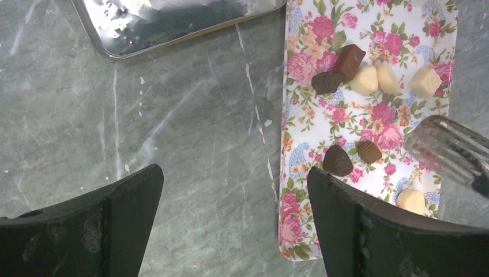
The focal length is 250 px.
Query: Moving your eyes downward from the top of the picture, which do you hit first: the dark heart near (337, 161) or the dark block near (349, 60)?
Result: the dark block
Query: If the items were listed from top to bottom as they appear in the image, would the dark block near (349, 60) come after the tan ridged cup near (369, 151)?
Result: no
